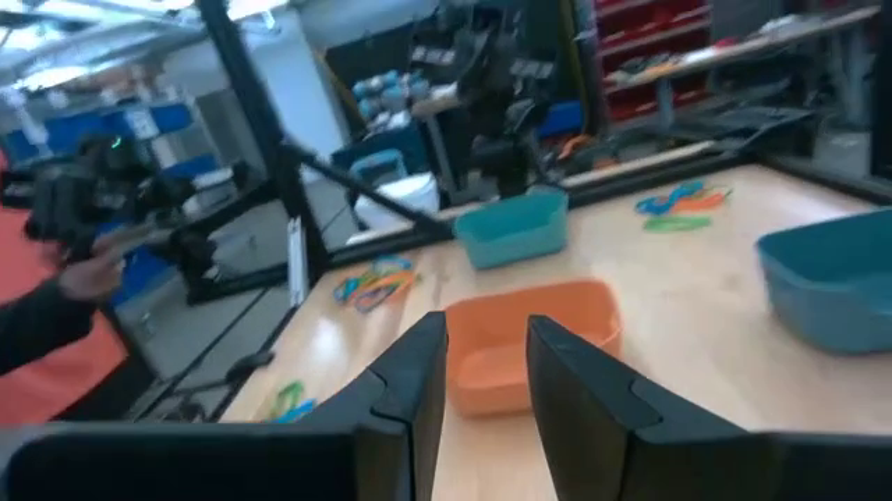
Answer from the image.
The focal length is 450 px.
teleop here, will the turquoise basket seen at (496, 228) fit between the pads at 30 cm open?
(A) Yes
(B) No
A

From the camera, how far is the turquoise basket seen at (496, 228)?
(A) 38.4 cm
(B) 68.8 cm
B

